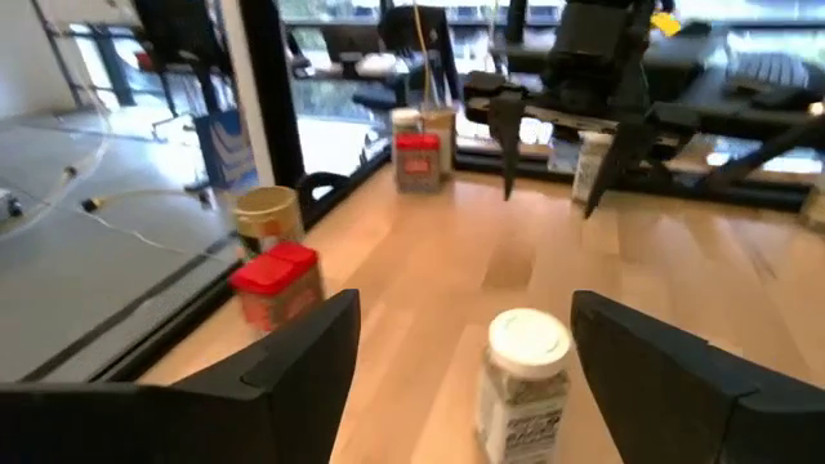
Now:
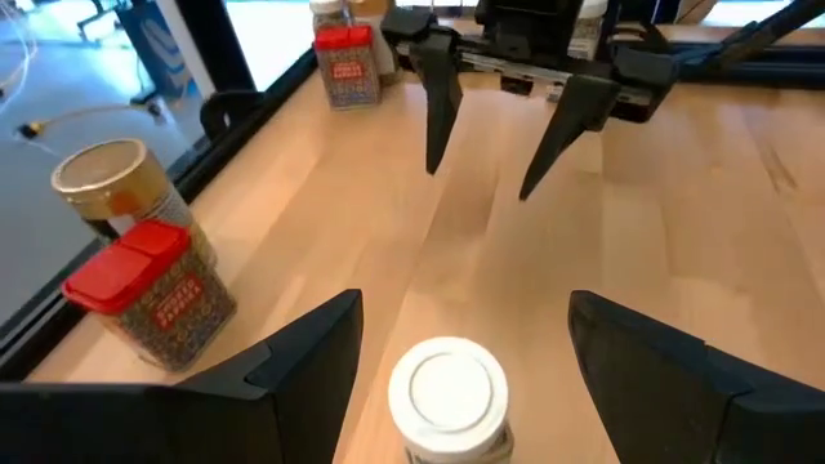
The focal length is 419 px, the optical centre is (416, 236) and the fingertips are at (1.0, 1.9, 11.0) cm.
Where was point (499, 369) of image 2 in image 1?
[562, 329]
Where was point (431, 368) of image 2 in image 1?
[518, 321]
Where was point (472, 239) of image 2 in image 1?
[517, 291]
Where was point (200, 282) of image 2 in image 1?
[316, 294]
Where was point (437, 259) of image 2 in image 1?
[488, 302]
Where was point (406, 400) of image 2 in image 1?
[503, 336]
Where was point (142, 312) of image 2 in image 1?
[281, 303]
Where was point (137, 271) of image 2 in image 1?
[284, 271]
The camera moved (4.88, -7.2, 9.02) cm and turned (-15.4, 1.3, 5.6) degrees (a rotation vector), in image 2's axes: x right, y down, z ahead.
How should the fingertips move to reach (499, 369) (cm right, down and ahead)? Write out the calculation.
Same point in image 1: (562, 329)
Lens distortion: small
Without the rotation = (562, 329) rotated by (15.4, -1.3, -5.6) degrees = (552, 201)
Shift in y = 201 - 369 = -168 px
Pixels from centre = 201 - 236 = -35 px
Depth = (focal length · move down - pixels from centre · move ahead) / shift = (419 · (-7.2) - (-35) · 9.02) / (-168) = (-3016.8 - (-315.7)) / (-168) = -2701.1 / (-168) = 16.1 cm
Right of the camera = (x - centre x) · depth / focal length = (499 - 416) · 16.1 / 419 = 3.2 cm
Down from the camera = (y - centre y) · depth / focal length = (369 - 236) · 16.1 / 419 = 5.1 cm
Offset = (right, down, depth) - fingertips = (3.2, 5.1, 16.1) - (1.0, 1.9, 11.0) = (2.2, 3.2, 5.1) cm
Between the fingers? no
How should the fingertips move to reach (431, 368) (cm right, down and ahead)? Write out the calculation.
Same point in image 1: (518, 321)
Lens distortion: small
Without the rotation = (518, 321) rotated by (15.4, -1.3, -5.6) degrees = (509, 198)
Shift in y = 198 - 368 = -170 px
Pixels from centre = 198 - 236 = -38 px
Depth = (focal length · move down - pixels from centre · move ahead) / shift = (419 · (-7.2) - (-38) · 9.02) / (-170) = (-3016.8 - (-342.76)) / (-170) = -2674.04 / (-170) = 15.7 cm
Right of the camera = (x - centre x) · depth / focal length = (431 - 416) · 15.7 / 419 = 0.6 cm
Down from the camera = (y - centre y) · depth / focal length = (368 - 236) · 15.7 / 419 = 4.9 cm
Offset = (right, down, depth) - fingertips = (0.6, 4.9, 15.7) - (1.0, 1.9, 11.0) = (-0.4, 3.0, 4.7) cm
Between the fingers? no
